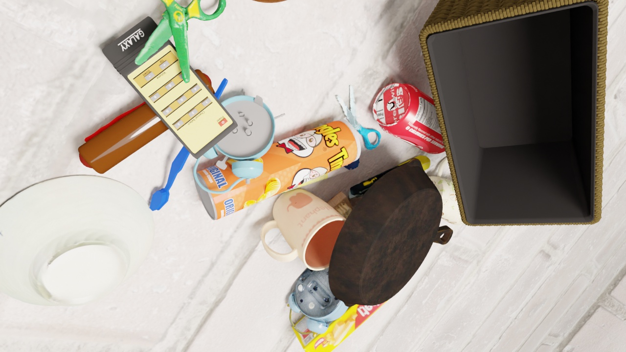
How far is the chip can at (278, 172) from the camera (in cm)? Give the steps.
Edges: (197, 192), (361, 143)
Actual span across the line of sight ≈ 21.9 cm
Span in pixels = sqrt((361 - 197)^2 + (192 - 143)^2) = 171 px
Focal length ≈ 450 px
Distance = focal length * actual span / span in pixels = 450 * 21.9 / 171 = 57.6 cm
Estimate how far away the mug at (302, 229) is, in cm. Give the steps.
Edges: (263, 224), (333, 249)
Actual span across the line of sight ≈ 10.3 cm
Span in pixels = sqrt((333 - 263)^2 + (249 - 224)^2) = 74 px
Distance = focal length * actual span / span in pixels = 450 * 10.3 / 74 = 62.6 cm
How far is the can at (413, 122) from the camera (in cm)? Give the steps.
Edges: (372, 107), (444, 144)
Actual span across the line of sight ≈ 12.1 cm
Span in pixels = sqrt((444 - 372)^2 + (144 - 107)^2) = 81 px
Distance = focal length * actual span / span in pixels = 450 * 12.1 / 81 = 67.2 cm
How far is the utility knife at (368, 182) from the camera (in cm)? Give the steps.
Edges: (348, 192), (429, 160)
Actual span across the line of sight ≈ 14.4 cm
Span in pixels = sqrt((429 - 348)^2 + (192 - 160)^2) = 87 px
Distance = focal length * actual span / span in pixels = 450 * 14.4 / 87 = 74.5 cm
